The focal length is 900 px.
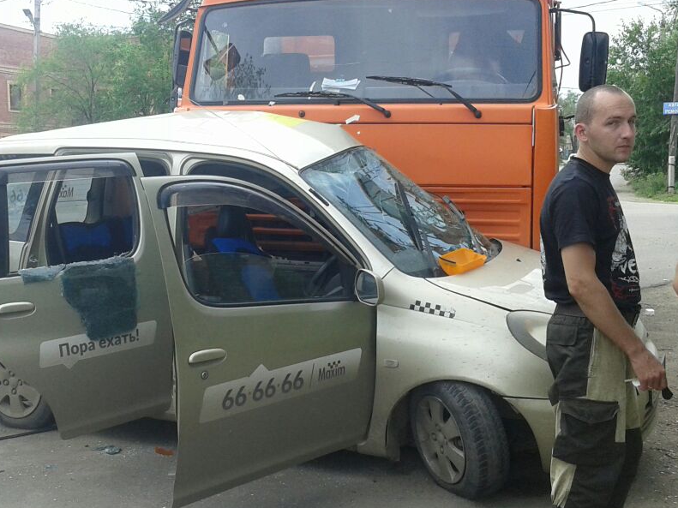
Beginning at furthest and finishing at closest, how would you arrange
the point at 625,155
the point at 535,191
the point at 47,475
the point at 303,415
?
the point at 535,191 > the point at 47,475 > the point at 303,415 > the point at 625,155

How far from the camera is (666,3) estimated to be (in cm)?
4009

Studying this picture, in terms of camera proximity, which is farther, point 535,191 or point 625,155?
point 535,191

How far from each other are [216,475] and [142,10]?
30108 millimetres

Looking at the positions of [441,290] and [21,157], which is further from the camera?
[21,157]

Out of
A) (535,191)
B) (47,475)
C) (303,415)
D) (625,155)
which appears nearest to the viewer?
(625,155)

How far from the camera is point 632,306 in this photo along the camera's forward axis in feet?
11.3

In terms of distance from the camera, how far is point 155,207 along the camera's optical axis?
144 inches

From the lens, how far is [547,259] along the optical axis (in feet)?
11.3

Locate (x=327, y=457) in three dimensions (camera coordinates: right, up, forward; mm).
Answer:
(-64, -1145, 5051)

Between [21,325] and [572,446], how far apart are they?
261cm

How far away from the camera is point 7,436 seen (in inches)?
218

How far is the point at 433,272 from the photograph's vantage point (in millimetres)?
4652

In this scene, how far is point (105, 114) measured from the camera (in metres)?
33.3

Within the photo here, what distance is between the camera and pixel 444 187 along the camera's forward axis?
5968mm

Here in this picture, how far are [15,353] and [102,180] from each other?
1068mm

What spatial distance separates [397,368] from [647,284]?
25.6ft

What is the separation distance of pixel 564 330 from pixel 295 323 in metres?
1.24

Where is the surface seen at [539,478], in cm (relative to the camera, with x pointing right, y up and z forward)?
(104, -116, 472)

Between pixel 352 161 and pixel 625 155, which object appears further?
pixel 352 161

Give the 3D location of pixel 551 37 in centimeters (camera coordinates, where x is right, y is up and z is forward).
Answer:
(145, 148, 629)

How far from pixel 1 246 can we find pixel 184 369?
1439 mm

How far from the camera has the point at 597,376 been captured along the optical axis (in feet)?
10.8
